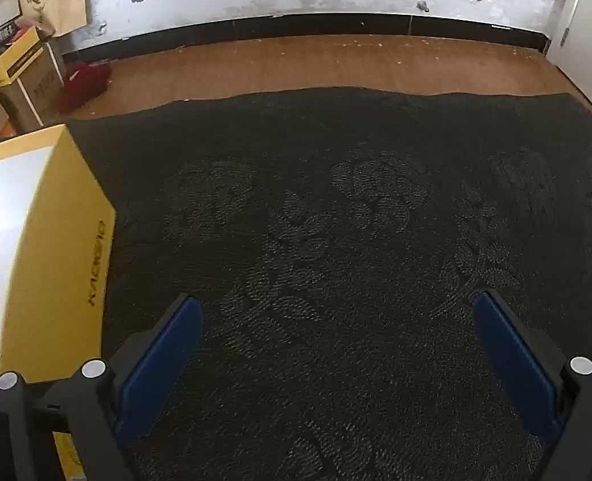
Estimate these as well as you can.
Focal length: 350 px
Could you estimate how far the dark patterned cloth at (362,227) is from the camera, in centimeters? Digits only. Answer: 28.2
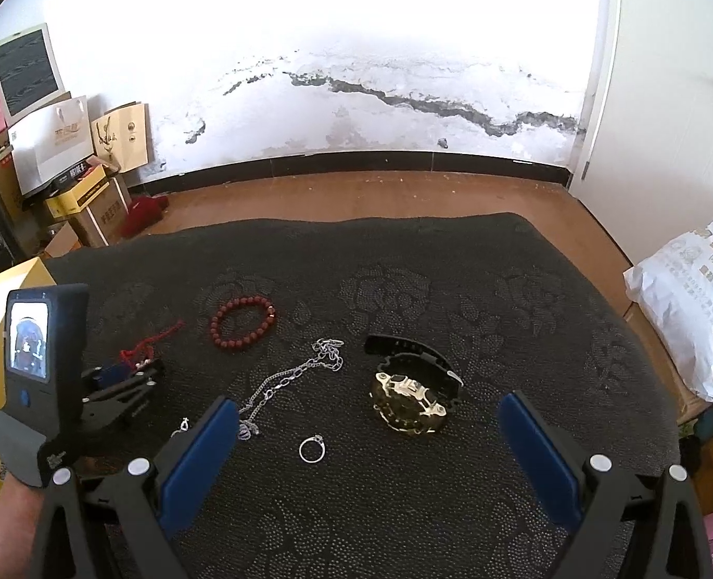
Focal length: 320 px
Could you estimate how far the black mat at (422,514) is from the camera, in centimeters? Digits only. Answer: 17.3
